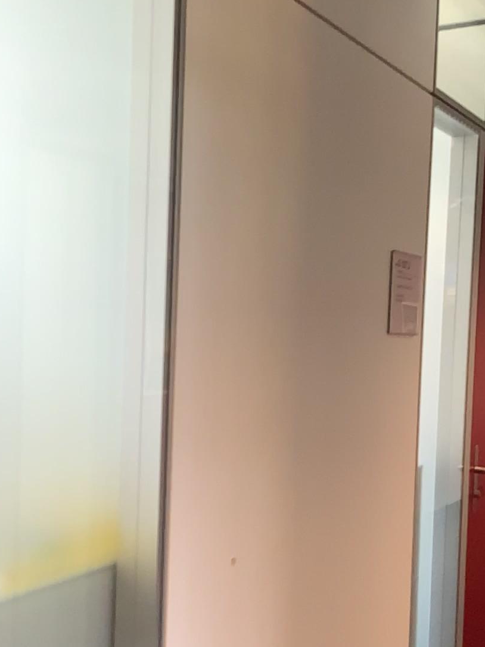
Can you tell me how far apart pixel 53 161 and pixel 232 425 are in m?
0.61

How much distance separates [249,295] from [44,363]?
499 mm

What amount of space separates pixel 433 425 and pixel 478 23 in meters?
2.53

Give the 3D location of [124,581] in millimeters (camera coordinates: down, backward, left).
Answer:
(443, -1609, 201)

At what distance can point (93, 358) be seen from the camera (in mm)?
1598

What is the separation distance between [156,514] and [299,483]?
0.54 m

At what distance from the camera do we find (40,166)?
1.43 meters

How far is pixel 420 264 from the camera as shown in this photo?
2.73 metres

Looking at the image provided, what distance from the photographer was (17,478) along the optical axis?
4.65 feet

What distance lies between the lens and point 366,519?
241 centimetres

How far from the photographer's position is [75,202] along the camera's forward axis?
1.53 meters

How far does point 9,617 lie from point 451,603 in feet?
6.87

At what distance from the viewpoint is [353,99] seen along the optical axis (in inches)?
88.7

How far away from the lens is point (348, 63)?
2.22 meters

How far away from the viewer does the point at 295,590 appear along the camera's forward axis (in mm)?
2049

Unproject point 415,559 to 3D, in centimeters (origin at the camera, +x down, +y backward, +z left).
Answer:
(69, -279, -51)

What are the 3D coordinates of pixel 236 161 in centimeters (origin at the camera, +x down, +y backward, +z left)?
(-30, -177, 1)
